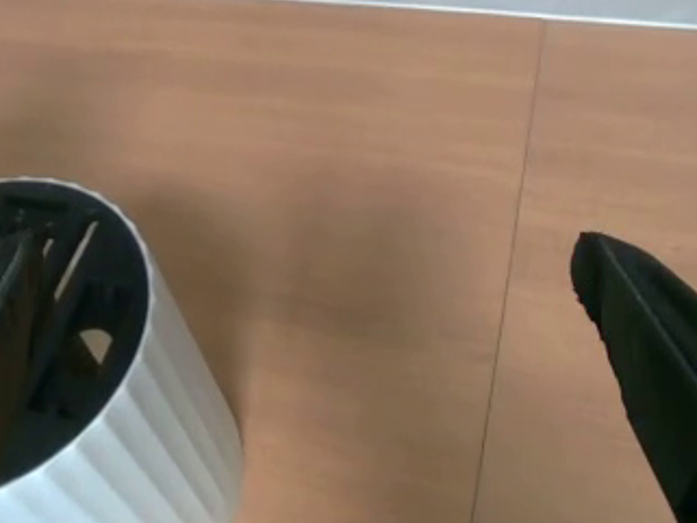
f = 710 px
What distance is the surface at (504, 192) from the camera at (millimeters)?
The camera is separated from the surface at (504, 192) by 563 millimetres.
How far is the surface at (428, 72) from me, looking through this camera (millimeters)?
Along the camera's viewing axis, the surface at (428, 72) is 616 millimetres out.
which is deeper the surface at (198, 33) or the surface at (272, 493)
Of the pair the surface at (198, 33) and the surface at (272, 493), the one farther out is the surface at (198, 33).
Using depth, how far is the surface at (198, 33) from the surface at (339, 61) (millimeters)?
The direct distance between the surface at (198, 33) and the surface at (339, 61) works out to 149 millimetres.
Estimate how far from the lens the surface at (83, 33) is. (in millimeters)
The distance between the camera and the surface at (83, 33) comes out to 691 millimetres.
Find the depth of the surface at (357, 150). (in millimeters)
Looking through the camera, the surface at (357, 150) is about 594 millimetres away.
How far does the camera sit from the surface at (339, 61) (millimeters)?
The distance from the camera to the surface at (339, 61) is 631 millimetres.
